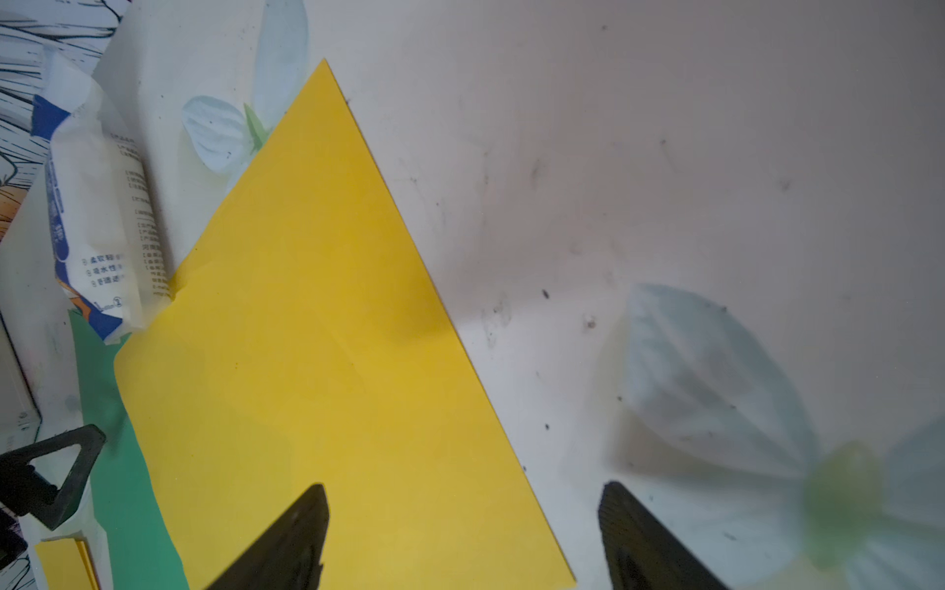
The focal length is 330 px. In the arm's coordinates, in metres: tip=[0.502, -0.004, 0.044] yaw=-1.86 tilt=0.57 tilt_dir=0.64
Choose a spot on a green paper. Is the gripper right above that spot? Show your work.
Green paper: at (145, 562)
Where the gripper would land: (511, 434)
Gap right in the image ≈ -0.356 m
Gap up in the image ≈ -0.203 m
Image right, in the arm's axes = (cos(yaw), sin(yaw)) = (cos(-1.86), sin(-1.86)) = (-0.285, -0.958)
Image up, in the arm's axes = (-sin(yaw), cos(yaw)) = (0.958, -0.285)
Move = gap right · image right + gap up · image up = -0.356 · (-0.285, -0.958) + (-0.203) · (0.958, -0.285) = (-0.093, 0.399) m
Goal = tip + move = (0.502, -0.004) + (-0.093, 0.399) = (0.409, 0.395) m
Length of the move = √((-0.093)² + 0.399²) = 0.410 m
Lined up (within 0.02 m)? 0.410 ≥ 0.02, so no
